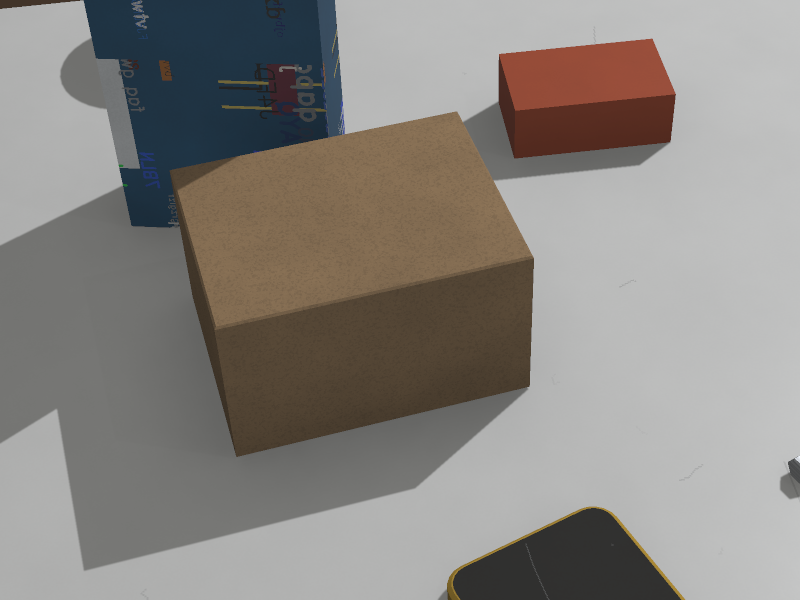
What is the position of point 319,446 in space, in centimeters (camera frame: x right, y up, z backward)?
(-3.1, -5.6, -57.6)

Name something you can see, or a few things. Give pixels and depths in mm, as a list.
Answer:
- block (585, 98): 681 mm

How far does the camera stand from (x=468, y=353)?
1.871 ft

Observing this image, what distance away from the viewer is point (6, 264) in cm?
65.6

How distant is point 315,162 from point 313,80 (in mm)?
38

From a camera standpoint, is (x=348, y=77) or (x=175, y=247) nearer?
(x=175, y=247)

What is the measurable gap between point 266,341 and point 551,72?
231 millimetres

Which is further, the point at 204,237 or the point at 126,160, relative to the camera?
the point at 126,160

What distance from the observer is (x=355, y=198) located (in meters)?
0.572

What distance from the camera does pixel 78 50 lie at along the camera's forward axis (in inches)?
30.32

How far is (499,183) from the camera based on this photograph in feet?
2.242

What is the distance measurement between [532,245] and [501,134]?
3.07 inches

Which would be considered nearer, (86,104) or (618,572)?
(618,572)

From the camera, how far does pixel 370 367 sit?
0.560 metres

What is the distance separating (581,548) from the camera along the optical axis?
1.732ft

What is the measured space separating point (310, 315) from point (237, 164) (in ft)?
0.282

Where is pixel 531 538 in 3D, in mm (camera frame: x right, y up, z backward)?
(46, -83, -532)

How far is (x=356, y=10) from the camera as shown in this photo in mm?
787
